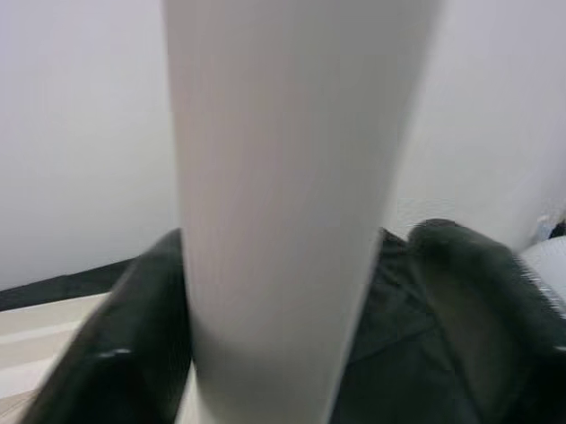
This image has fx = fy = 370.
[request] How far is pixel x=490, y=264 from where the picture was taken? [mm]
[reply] Pixel x=490, y=264 sits about 68 millimetres away.
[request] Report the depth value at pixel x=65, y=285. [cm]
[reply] 49 centimetres, roughly.
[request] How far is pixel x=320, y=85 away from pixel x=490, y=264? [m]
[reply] About 0.05 metres, straight-line.
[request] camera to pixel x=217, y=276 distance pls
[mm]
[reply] I'd estimate 61 millimetres.
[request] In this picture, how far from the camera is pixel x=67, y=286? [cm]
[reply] Around 49 centimetres.
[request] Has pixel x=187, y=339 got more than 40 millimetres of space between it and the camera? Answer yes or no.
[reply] yes
